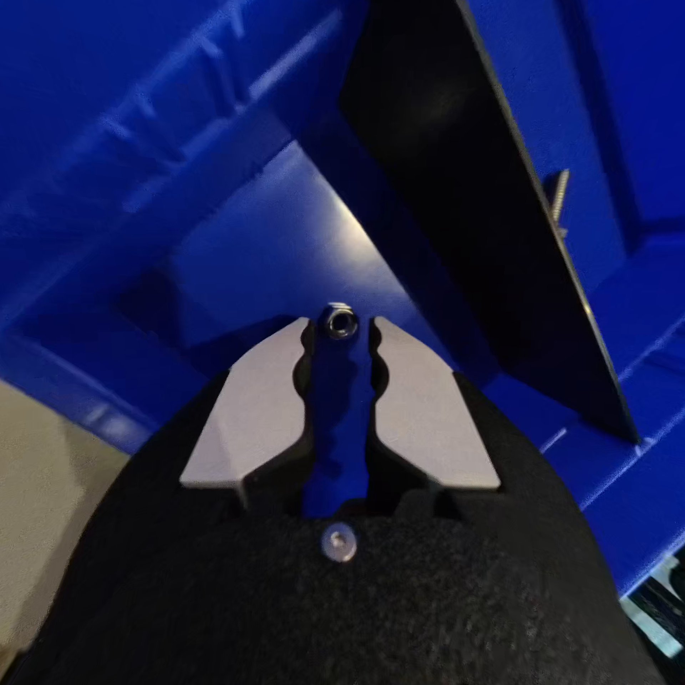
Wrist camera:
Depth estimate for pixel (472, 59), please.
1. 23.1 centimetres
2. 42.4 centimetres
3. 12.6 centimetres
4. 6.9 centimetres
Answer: 4.
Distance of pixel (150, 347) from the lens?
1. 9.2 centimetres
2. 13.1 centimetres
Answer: 2.
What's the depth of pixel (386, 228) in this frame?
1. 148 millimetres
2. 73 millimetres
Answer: 1.
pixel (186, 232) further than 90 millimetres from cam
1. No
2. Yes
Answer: 2.
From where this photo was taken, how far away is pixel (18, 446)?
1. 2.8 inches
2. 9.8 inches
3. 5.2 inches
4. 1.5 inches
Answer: 3.
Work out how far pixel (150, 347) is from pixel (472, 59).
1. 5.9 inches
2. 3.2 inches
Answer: 1.
